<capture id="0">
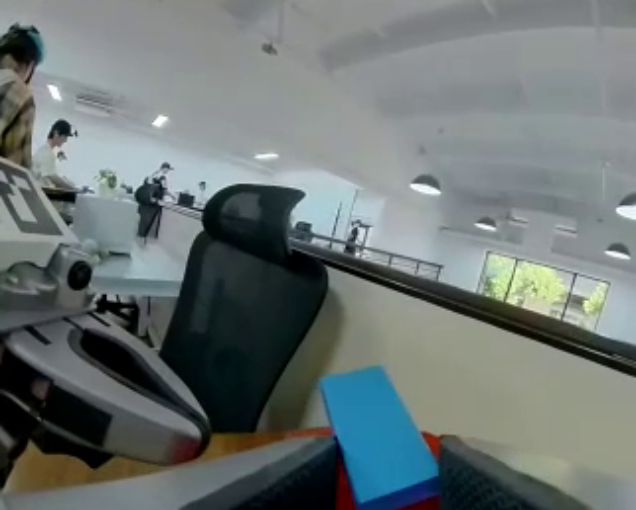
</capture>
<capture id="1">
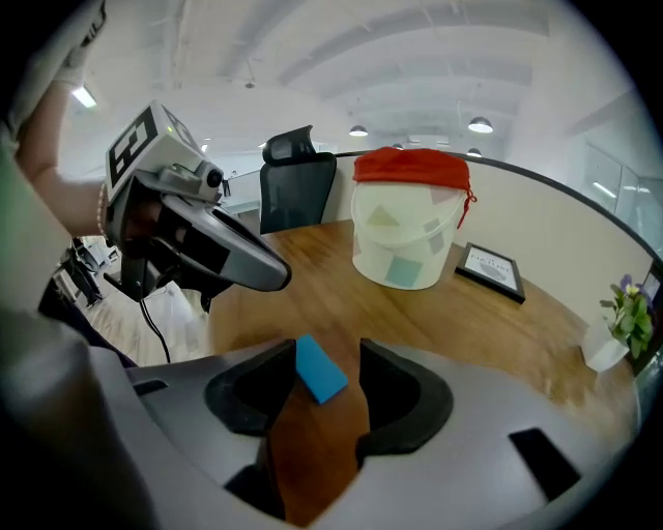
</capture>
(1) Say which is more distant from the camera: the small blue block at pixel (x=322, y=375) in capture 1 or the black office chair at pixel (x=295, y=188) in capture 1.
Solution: Probably the black office chair.
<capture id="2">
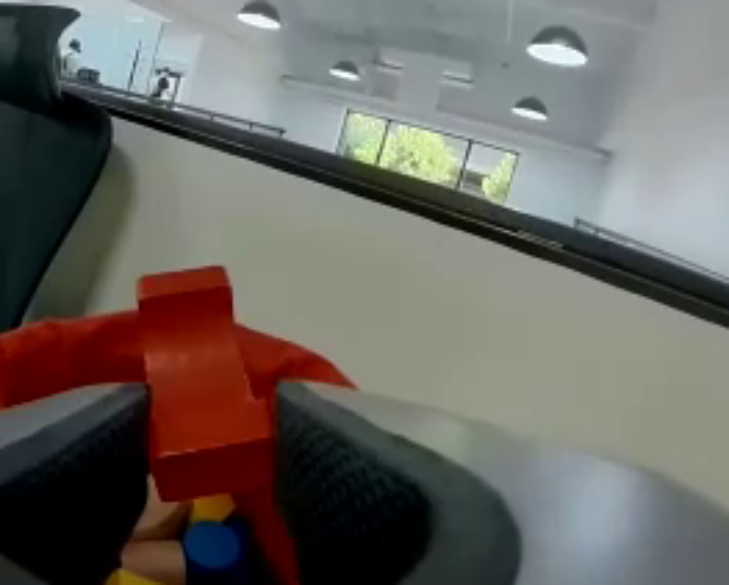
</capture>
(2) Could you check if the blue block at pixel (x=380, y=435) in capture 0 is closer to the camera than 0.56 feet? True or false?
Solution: True.
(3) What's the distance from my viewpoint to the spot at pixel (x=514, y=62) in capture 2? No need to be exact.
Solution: I'd estimate 18 feet.
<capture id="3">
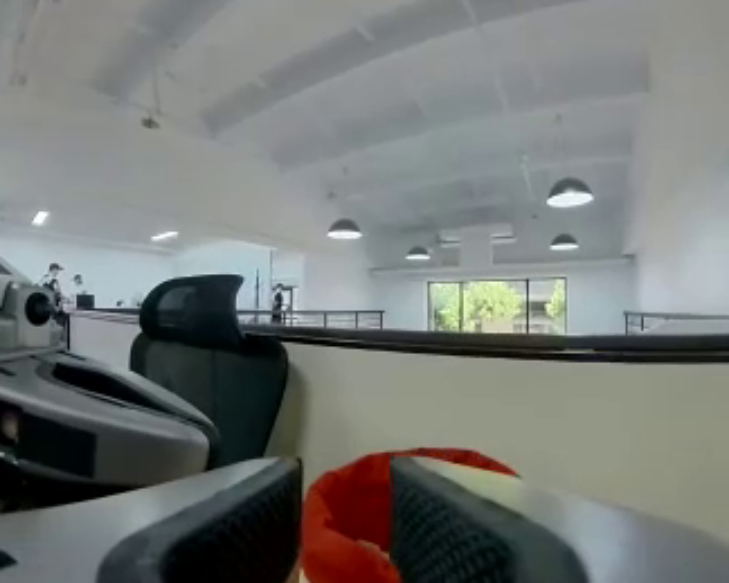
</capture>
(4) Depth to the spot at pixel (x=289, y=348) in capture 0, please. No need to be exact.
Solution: 2 feet from the camera.
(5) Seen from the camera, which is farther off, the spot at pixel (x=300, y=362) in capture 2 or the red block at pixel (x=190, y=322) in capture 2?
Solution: The farther one is the spot at pixel (x=300, y=362) in capture 2.
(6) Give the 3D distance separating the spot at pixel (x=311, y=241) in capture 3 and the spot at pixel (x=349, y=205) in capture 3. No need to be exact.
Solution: ~3 feet
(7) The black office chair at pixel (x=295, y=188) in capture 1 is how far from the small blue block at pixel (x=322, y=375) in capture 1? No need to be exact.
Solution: It comes to 3 feet.
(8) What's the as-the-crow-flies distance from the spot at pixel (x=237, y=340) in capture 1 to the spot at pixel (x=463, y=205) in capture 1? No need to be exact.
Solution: That's roughly 1 foot.
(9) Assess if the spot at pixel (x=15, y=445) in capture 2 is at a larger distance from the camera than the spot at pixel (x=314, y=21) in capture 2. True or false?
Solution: False.
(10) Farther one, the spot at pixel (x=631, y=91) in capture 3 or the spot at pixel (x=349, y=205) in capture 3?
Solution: That's the spot at pixel (x=349, y=205) in capture 3.
